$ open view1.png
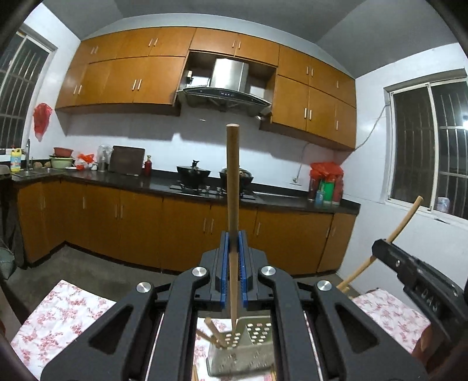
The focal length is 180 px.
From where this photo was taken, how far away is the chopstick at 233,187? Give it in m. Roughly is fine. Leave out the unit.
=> 0.1
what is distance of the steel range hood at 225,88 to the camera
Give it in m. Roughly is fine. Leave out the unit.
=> 1.4
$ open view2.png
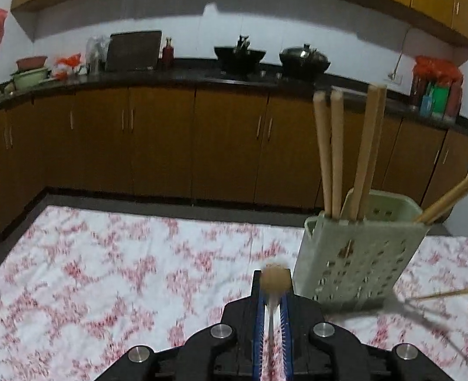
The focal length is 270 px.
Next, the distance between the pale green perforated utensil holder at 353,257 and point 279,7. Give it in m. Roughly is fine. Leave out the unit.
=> 1.9
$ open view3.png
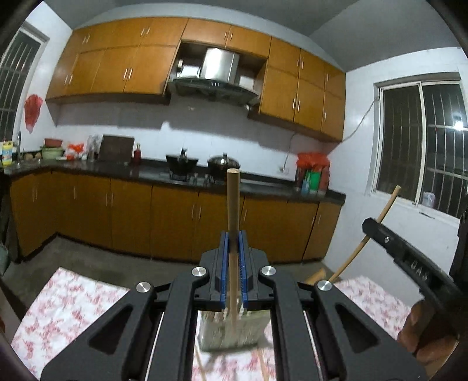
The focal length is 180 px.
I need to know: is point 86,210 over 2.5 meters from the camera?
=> no
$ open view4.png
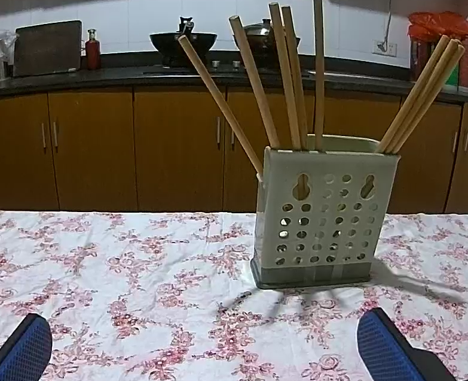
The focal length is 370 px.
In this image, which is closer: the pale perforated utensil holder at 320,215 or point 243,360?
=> point 243,360
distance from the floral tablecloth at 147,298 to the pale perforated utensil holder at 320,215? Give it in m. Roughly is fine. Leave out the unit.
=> 0.2
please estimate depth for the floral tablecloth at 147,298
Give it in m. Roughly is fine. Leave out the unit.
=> 0.3
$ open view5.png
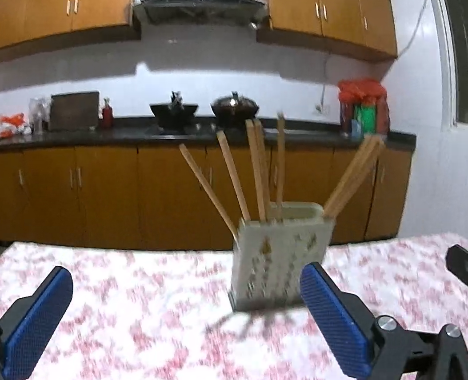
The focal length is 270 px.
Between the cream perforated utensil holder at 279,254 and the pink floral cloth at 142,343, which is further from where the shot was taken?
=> cream perforated utensil holder
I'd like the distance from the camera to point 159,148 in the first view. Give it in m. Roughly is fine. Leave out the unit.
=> 1.8
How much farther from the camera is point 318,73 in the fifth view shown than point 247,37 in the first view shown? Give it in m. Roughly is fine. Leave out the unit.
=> 0.7
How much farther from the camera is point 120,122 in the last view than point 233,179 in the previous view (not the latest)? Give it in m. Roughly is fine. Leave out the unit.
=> 0.3
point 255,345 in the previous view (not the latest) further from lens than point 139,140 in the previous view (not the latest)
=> no
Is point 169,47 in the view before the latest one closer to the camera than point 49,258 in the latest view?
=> no
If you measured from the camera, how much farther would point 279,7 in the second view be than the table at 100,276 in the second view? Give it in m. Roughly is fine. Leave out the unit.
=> 1.2
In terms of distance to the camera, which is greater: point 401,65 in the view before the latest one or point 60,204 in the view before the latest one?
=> point 401,65 in the view before the latest one
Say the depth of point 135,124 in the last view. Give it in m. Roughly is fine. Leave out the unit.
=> 1.9
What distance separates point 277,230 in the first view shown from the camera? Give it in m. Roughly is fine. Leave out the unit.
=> 1.5
